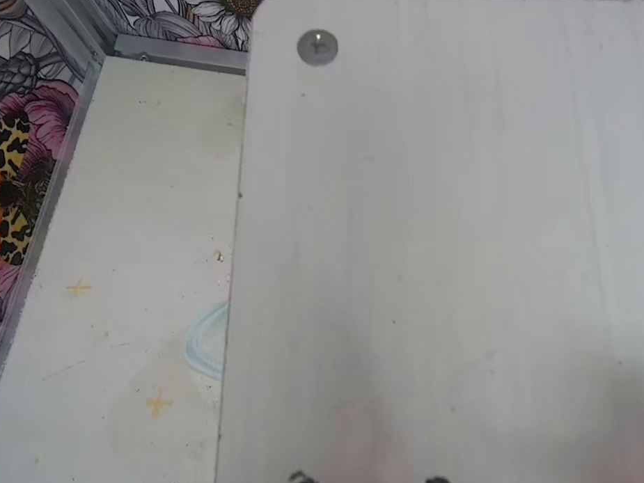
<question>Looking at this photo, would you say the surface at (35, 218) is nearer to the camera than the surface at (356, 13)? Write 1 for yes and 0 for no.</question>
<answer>0</answer>
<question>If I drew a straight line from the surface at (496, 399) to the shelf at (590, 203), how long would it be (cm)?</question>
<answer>The direct distance between the surface at (496, 399) and the shelf at (590, 203) works out to 5.6 centimeters.</answer>
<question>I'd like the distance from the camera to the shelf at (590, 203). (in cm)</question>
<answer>Looking through the camera, the shelf at (590, 203) is about 12.0 centimeters away.</answer>
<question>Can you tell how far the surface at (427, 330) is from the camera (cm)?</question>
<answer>Along the camera's viewing axis, the surface at (427, 330) is 11.5 centimeters out.</answer>
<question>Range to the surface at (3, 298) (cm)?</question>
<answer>The surface at (3, 298) appears at a camera distance of 53.9 centimeters.</answer>
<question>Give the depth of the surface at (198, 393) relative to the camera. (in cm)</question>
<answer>The surface at (198, 393) lies at roughly 45.8 centimeters from the camera.</answer>
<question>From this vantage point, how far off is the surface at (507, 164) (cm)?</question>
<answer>The distance between the lens and the surface at (507, 164) is 12.5 centimeters.</answer>
